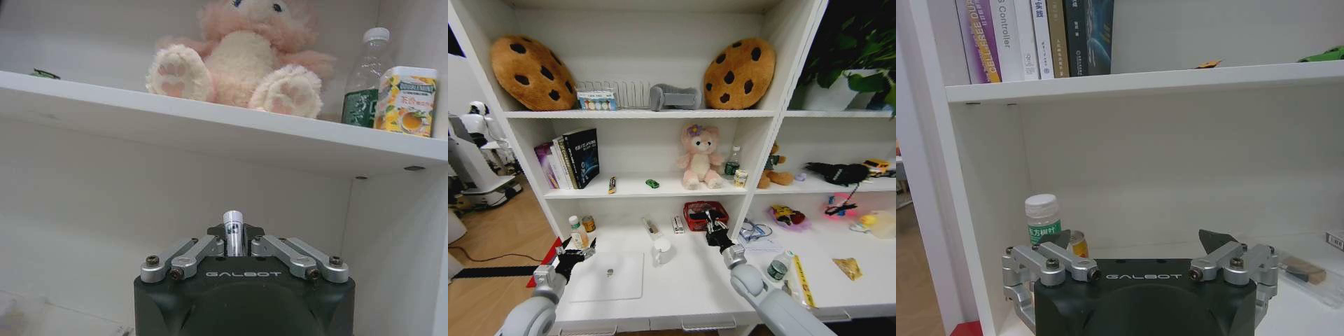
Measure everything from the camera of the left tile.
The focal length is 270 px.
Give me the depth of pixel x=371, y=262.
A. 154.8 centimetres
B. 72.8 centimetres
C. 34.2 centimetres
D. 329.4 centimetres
C
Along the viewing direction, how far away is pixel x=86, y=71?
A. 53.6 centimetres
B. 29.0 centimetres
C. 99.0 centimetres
A
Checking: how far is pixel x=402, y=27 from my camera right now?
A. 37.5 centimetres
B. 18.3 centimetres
A
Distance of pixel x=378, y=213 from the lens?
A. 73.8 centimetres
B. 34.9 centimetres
B
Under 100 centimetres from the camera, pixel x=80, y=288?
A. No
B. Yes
B
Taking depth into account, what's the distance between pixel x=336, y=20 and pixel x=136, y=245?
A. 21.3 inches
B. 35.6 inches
A
